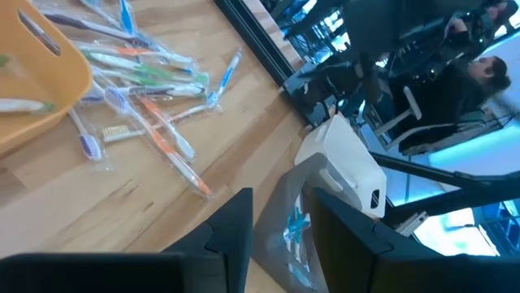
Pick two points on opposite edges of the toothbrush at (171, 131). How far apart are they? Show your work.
Physical size ~ 10.1 cm
Opposite edges: (146, 98), (193, 158)
Apparent size = sqrt((193 - 146)**2 + (158 - 98)**2) = 76 px
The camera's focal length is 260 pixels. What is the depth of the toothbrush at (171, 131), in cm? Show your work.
Depth = focal length * physical size / apparent size = 260 * 10.1 / 76 = 34.6 cm
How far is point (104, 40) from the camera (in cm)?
34.3
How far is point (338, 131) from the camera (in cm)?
55.3
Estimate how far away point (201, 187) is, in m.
0.359
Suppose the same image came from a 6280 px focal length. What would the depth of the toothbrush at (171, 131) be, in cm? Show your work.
Depth = focal length * physical size / apparent size = 6280 * 10.1 / 76 = 834.6 cm
